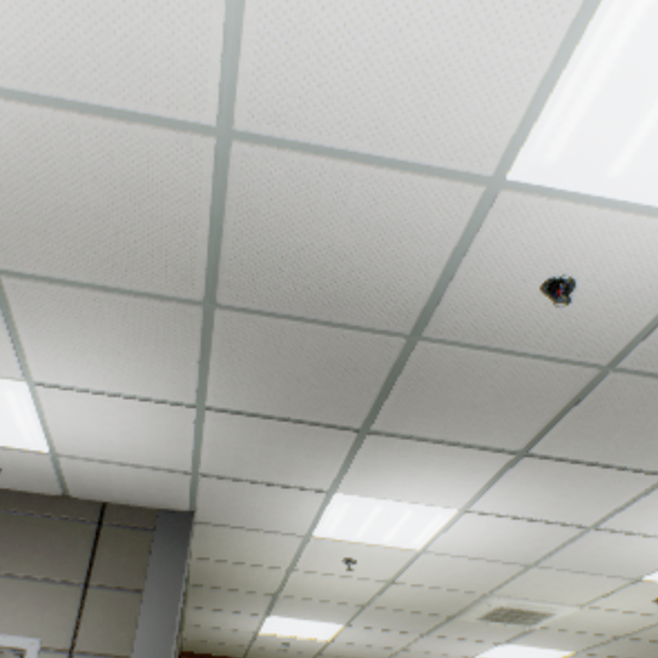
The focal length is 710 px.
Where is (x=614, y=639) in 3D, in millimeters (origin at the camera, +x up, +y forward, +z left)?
(-3661, 8151, -3332)

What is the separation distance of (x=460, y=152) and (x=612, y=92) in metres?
0.50

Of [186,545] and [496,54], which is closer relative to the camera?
[496,54]

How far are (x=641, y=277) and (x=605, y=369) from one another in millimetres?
718

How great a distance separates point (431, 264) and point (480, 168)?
52cm

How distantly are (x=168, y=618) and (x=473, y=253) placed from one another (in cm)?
369

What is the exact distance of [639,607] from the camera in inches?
276

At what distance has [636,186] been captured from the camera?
2.72 m

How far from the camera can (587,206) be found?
111 inches

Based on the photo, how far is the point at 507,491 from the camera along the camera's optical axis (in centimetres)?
493

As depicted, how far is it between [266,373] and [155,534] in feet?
7.68

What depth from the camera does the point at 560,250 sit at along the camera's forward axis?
300 cm

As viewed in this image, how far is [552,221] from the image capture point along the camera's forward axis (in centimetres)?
288

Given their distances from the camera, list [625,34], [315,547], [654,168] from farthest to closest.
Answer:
[315,547]
[654,168]
[625,34]

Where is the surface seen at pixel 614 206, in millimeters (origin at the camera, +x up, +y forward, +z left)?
(436, 2818, -1059)

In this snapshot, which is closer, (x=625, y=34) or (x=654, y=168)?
(x=625, y=34)

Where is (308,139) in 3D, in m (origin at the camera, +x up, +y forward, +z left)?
(0.64, 2.61, 0.08)

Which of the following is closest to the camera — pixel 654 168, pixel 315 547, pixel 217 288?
pixel 654 168

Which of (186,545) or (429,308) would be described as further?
(186,545)

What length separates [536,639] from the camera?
8.35 meters

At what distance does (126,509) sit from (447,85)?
4.32 metres

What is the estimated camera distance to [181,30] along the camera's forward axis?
2303 mm

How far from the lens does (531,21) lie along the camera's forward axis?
2247 mm
